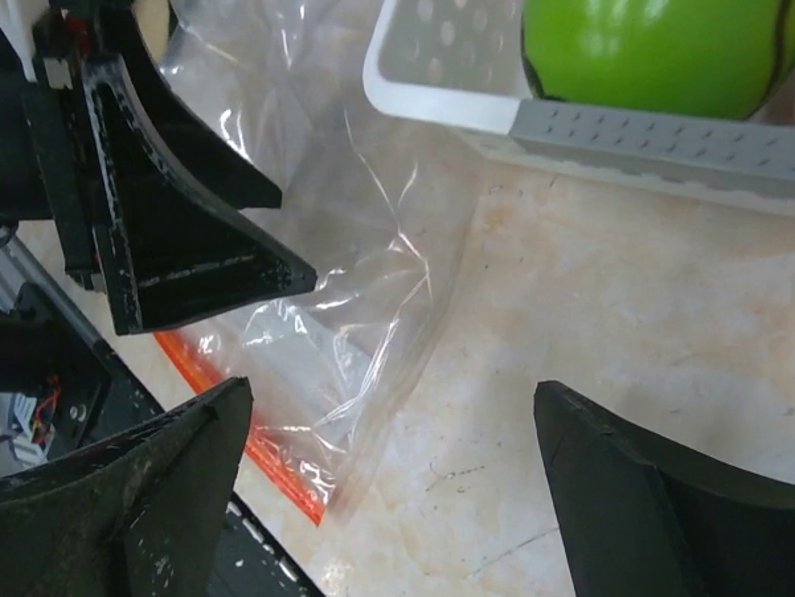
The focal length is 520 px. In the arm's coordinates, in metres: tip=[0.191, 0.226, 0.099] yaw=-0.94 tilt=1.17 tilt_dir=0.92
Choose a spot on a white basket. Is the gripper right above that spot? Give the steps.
White basket: pixel (442, 62)
Spot straight below the gripper: (513, 406)
Offset right in the picture ~ 0.001 m
Offset up in the picture ~ 0.129 m
Picture right, in the arm's axes = (cos(yaw), sin(yaw)) = (cos(-0.94), sin(-0.94)) = (0.590, -0.808)
Picture up, in the arm's axes = (-sin(yaw), cos(yaw)) = (0.808, 0.590)
Move = offset right * picture right + offset up * picture up = 0.001 * (0.590, -0.808) + 0.129 * (0.808, 0.590) = (0.105, 0.075) m
Target = tip + move = (0.191, 0.226) + (0.105, 0.075) = (0.296, 0.301) m
Distance to move = sqrt(0.105**2 + 0.075**2) = 0.129 m
Lined up (within 0.02 m)? 0.129 >= 0.02, so no
